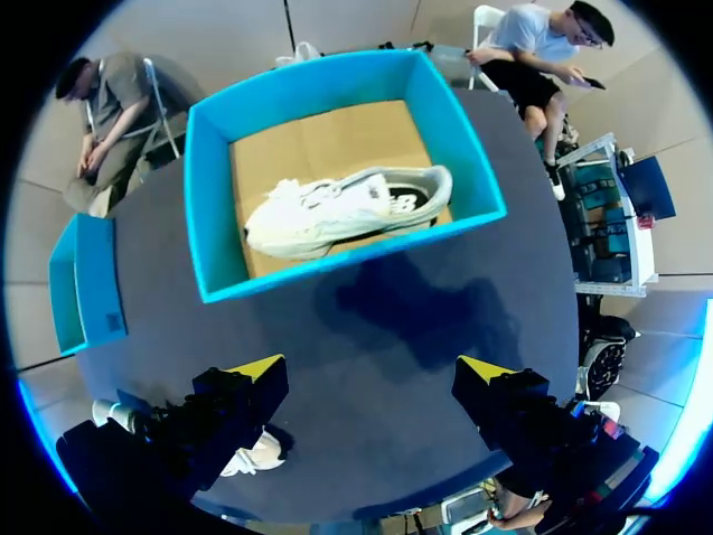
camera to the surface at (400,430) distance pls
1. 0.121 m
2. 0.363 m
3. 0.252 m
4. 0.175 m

2

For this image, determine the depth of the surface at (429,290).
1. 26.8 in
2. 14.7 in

2

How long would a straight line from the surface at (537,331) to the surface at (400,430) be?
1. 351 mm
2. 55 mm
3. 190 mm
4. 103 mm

1

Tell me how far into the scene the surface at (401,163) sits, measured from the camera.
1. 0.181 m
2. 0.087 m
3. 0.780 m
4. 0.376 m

4

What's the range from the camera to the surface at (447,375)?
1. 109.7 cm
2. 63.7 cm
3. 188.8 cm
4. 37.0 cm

4

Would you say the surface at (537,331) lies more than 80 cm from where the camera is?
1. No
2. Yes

1

